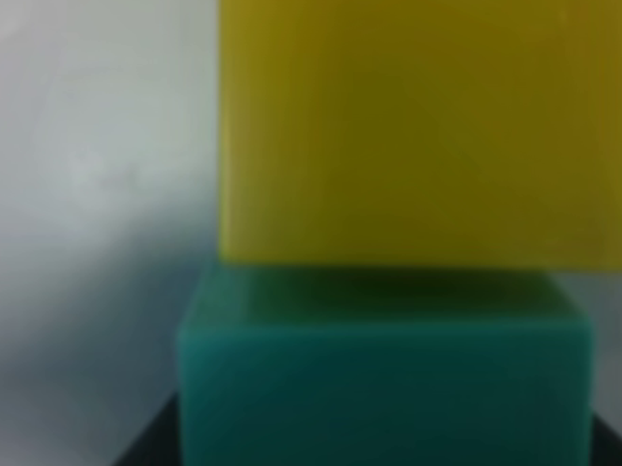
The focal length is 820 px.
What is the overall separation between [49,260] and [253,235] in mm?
47

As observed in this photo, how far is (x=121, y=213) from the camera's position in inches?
4.73

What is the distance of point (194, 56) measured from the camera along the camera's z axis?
0.376 ft

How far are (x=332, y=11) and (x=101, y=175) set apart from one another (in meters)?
0.050

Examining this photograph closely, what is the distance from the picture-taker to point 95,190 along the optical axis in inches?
4.69

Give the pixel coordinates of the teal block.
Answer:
[382, 412]

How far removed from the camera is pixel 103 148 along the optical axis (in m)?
0.118

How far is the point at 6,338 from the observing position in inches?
4.91

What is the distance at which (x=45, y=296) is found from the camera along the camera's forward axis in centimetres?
12.3

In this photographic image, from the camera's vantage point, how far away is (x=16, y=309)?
0.124 m

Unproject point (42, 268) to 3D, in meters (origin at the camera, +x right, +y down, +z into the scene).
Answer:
(-0.039, 0.005, 0.122)

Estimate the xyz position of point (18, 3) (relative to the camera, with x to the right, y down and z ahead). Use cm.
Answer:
(-3.9, -3.1, 11.3)

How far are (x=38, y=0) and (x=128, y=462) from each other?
6.2cm

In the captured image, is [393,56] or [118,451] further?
[118,451]

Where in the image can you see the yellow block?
(451, 72)

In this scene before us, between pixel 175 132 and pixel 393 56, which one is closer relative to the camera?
pixel 393 56

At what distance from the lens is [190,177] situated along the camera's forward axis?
0.119m

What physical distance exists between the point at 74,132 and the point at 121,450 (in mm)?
45
